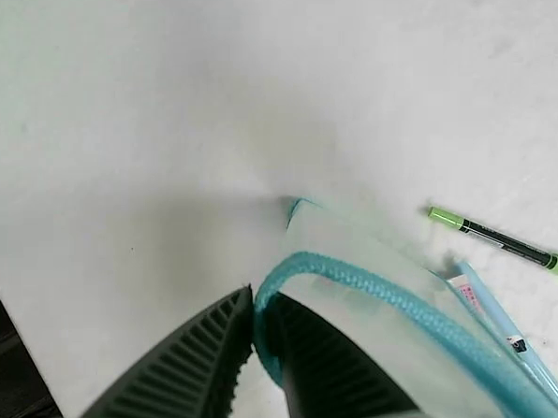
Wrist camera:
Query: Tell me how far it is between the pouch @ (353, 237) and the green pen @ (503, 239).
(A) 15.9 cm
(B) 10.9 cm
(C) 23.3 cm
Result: B
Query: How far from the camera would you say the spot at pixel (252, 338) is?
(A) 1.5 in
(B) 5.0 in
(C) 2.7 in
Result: B
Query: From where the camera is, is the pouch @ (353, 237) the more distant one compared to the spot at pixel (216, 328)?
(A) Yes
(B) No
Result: A
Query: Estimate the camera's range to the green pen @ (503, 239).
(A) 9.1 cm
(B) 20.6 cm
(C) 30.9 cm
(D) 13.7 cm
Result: C
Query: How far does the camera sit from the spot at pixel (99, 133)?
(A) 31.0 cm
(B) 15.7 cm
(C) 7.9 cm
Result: A
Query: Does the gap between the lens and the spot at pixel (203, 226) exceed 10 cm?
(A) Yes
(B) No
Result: A
